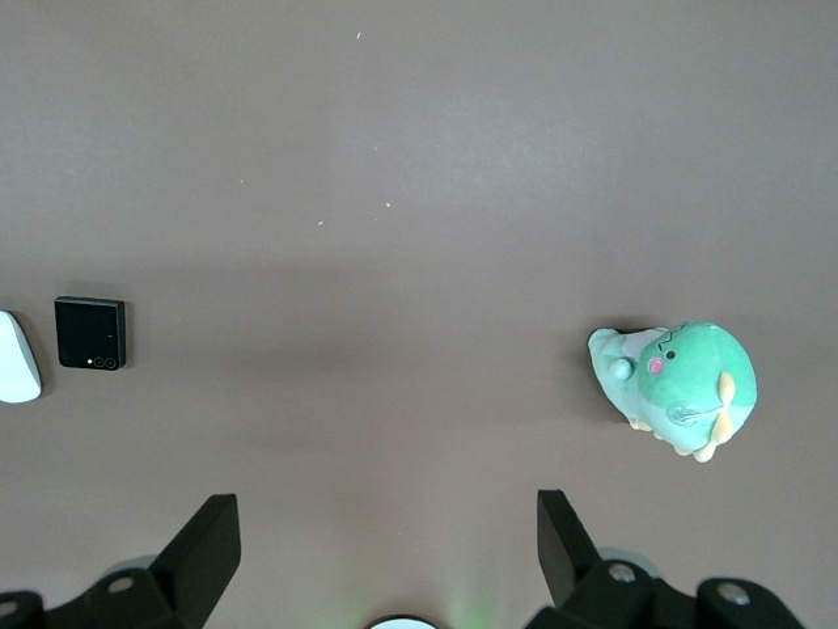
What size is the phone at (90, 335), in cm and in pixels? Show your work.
Physical size ≈ 8.6 cm
Edge pixels: (90, 298), (90, 368)
Apparent size = 368 - 298 = 70 px
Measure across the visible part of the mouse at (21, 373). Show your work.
Physical size ≈ 9.2 cm
Edge pixels: (21, 328), (21, 402)
Apparent size = 402 - 328 = 74 px
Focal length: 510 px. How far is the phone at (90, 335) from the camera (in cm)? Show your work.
Distance = focal length * physical size / apparent size = 510 * 8.6 / 70 = 62.7 cm
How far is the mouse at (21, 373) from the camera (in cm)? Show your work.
Distance = focal length * physical size / apparent size = 510 * 9.2 / 74 = 63.4 cm
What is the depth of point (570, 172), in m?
0.577
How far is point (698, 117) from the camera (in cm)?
56.7
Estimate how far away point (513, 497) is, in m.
0.669
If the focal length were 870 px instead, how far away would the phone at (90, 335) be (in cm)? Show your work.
Distance = focal length * physical size / apparent size = 870 * 8.6 / 70 = 106.9 cm
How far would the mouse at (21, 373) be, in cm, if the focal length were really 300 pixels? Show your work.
Distance = focal length * physical size / apparent size = 300 * 9.2 / 74 = 37.3 cm
